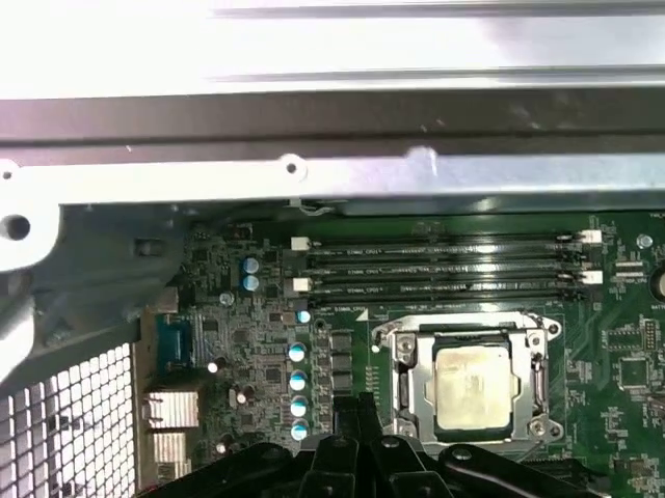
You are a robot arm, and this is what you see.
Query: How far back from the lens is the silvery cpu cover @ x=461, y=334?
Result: About 21.6cm.
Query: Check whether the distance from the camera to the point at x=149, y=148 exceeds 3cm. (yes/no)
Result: Yes.
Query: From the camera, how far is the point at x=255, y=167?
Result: About 7.2cm.
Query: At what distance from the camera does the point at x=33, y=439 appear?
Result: About 12.1cm.
